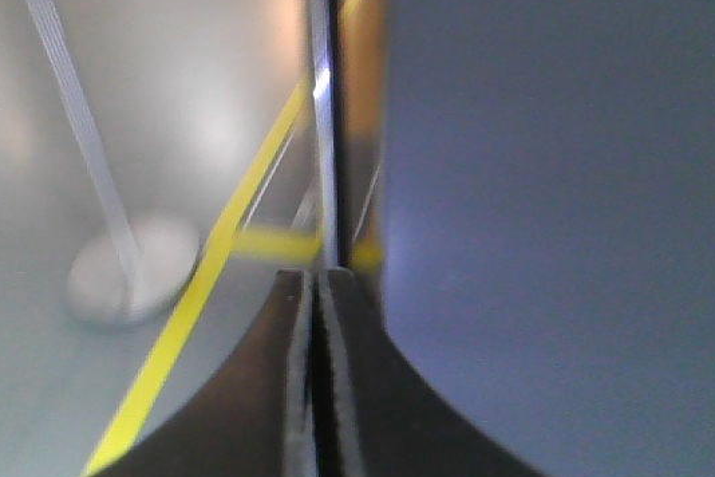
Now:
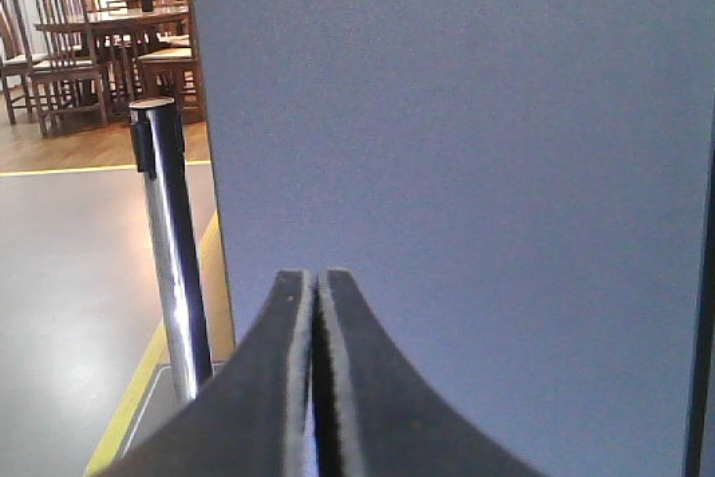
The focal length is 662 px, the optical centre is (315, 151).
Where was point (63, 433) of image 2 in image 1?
[202, 181]
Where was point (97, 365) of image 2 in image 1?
[232, 127]
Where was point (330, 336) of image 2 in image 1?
on the gripper
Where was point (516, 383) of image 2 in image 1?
[687, 194]
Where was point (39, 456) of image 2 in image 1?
[181, 196]
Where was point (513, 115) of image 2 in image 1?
out of view
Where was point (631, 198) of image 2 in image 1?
out of view
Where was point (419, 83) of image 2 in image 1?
out of view
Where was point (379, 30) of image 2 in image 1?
out of view
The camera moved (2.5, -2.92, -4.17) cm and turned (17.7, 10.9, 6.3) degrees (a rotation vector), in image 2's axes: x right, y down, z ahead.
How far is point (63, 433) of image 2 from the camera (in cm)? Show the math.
Match in image 1: (202, 181)
Lens distortion: small
Without the rotation = (202, 181) rotated by (-17.7, -10.9, -6.3) degrees = (69, 426)
Shift in y = 426 - 433 = -7 px, too small to triangulate
Estimated depth ≈ 167.2 cm
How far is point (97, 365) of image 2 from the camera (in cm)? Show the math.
Match in image 1: (232, 127)
Lens distortion: small
Without the rotation = (232, 127) rotated by (-17.7, -10.9, -6.3) degrees = (102, 358)
Shift in y = 358 - 365 = -7 px, too small to triangulate
Estimated depth ≈ 194.3 cm
